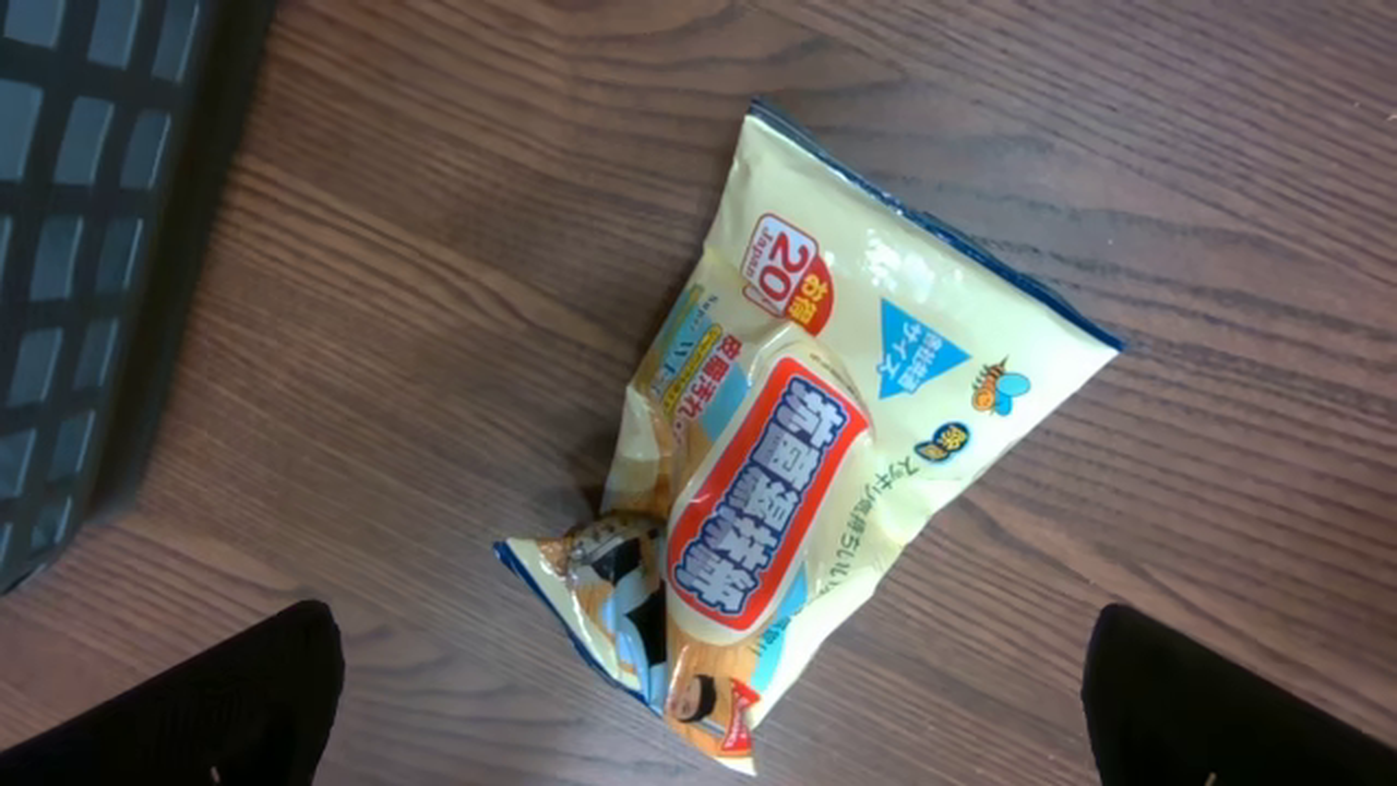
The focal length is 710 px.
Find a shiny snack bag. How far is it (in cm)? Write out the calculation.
Location: (861, 361)
Endpoints: (630, 690), (938, 224)
Apparent size = sqrt((938 - 630)**2 + (690 - 224)**2) = 559 px
True size ~ 18.2 cm
Distance = focal length * true size / apparent size = 710 * 18.2 / 559 = 23.1 cm
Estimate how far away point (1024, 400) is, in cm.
22.1
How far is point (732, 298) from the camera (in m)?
0.227
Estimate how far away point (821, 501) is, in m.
0.237
